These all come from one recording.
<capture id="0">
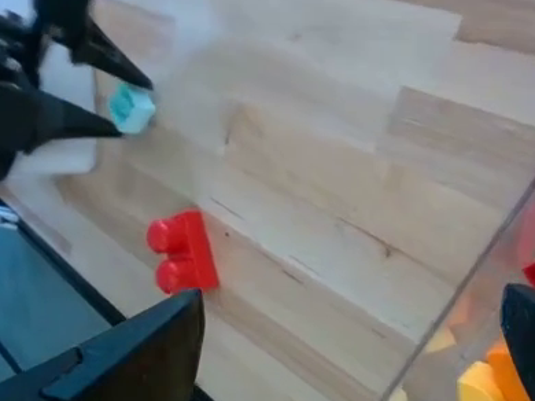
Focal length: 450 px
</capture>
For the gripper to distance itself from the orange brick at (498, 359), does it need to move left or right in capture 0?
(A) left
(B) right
A
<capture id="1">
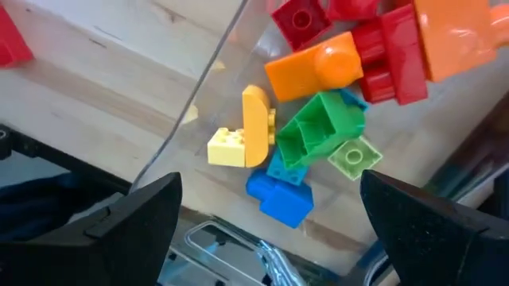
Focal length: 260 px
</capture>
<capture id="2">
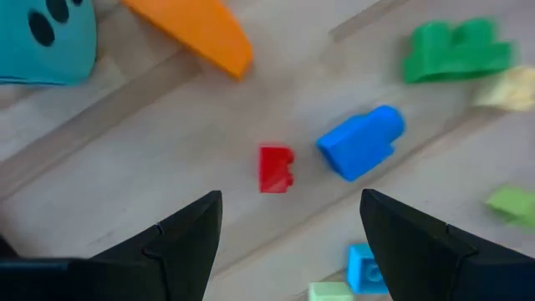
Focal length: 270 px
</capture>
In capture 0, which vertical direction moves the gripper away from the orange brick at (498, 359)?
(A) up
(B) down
A
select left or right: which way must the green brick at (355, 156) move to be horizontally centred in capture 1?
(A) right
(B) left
B
